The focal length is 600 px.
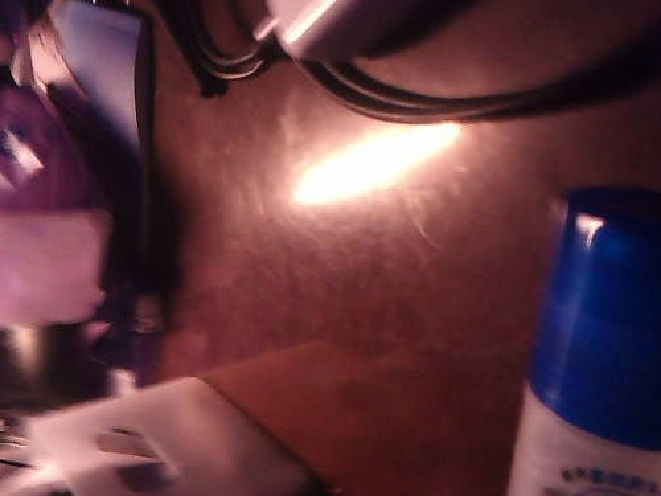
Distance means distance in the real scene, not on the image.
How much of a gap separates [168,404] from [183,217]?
0.329 ft

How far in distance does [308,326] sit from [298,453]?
2.50 inches

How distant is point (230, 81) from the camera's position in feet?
0.911

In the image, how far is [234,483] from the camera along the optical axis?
0.256 metres

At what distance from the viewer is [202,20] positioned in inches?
11.38

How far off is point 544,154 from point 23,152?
32.3 centimetres

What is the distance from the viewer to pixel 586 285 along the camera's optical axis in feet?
0.355

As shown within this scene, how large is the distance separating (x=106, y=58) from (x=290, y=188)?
7.26 inches

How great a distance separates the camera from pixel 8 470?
277 mm

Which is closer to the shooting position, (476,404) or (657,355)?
(657,355)

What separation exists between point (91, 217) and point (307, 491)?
0.206m

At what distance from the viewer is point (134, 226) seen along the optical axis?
1.237 feet

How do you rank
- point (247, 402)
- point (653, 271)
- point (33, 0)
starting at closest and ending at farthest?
1. point (653, 271)
2. point (247, 402)
3. point (33, 0)

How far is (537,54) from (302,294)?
13.8cm

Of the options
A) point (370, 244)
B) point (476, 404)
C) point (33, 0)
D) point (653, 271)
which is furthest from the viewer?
point (33, 0)

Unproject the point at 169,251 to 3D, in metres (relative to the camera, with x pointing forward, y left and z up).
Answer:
(0.357, 0.093, -0.002)

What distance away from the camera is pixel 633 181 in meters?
0.136

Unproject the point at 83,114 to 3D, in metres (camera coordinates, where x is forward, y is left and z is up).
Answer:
(0.400, 0.158, 0.085)

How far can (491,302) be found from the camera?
0.569 ft

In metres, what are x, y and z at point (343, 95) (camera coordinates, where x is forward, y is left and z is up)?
(0.209, -0.004, 0.052)

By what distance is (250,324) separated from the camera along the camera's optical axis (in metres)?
0.292

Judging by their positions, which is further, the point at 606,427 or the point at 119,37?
the point at 119,37
